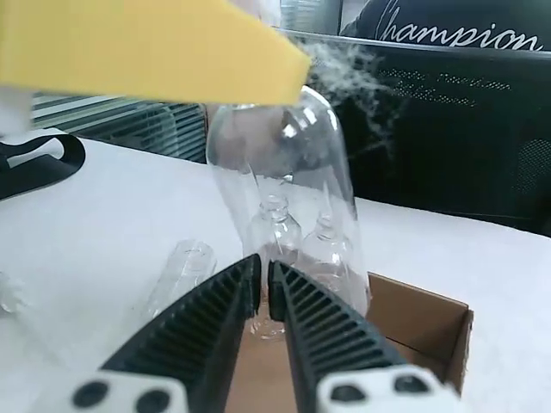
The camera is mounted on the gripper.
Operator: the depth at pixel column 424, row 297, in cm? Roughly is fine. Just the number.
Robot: 26
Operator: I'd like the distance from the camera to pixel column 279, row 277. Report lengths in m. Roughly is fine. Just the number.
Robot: 0.13
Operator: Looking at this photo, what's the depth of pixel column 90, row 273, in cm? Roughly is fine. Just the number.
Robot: 36
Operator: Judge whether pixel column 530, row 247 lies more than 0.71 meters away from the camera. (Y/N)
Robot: N
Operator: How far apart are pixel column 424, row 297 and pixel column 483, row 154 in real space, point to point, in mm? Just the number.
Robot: 375
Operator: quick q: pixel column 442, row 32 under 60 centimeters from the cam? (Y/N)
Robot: N
